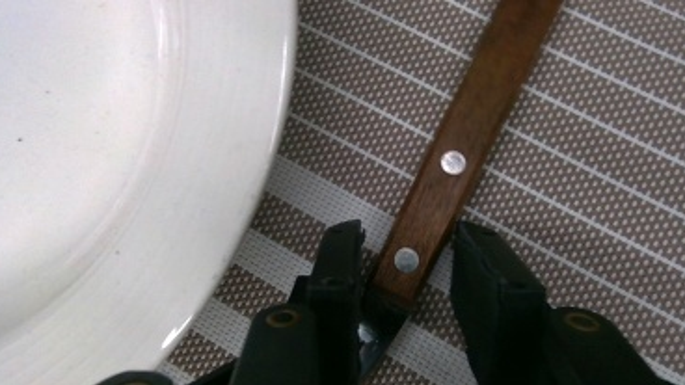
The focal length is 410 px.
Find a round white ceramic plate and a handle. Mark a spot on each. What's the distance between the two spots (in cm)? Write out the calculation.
Round white ceramic plate: pixel (131, 88), depth ≈ 11.9 cm
Handle: pixel (514, 32), depth ≈ 9.5 cm
Gap in the image plane ≈ 10.5 cm
Depth gap = 11.9 − 9.5 = 2.4 cm
Total distance = √(gap in the image plane² + depth gap²) = √(10.5² + 2.4²) = 10.8 cm
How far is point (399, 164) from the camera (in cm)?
11.8
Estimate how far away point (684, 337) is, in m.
0.108
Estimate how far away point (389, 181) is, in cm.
11.8
